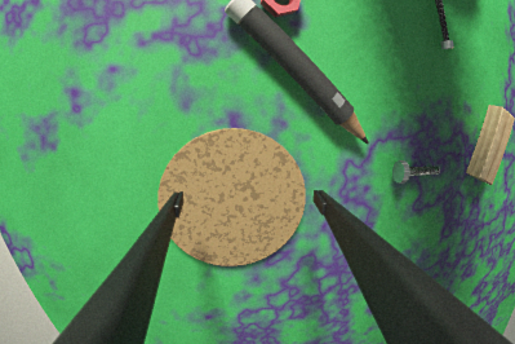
Prompt: In the wrist cam view, is the block up or down from where the gripper points, and by how much? In cm, please.
Response: Up 1.6 cm.

Prompt: sideways + vertical offset from gripper axis to the coaster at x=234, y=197
In cm, please.
Response: Left 0.6 cm and down 1.4 cm.

Prompt: Which is nearer the gripper, the marker or the point at x=66, y=237?
Response: The marker.

Prompt: Up or down relative to the camera picture to get the arm pointing at the bolt @ x=442, y=22?
Response: Up.

Prompt: To get my fingers lined up with the bolt @ x=404, y=171, which way and how far do I move sideways? In cm, please.
Response: Right 9.9 cm.

Prompt: distance gripper fingertips→the point at x=165, y=265? In cm, please.
Response: 8.7 cm.

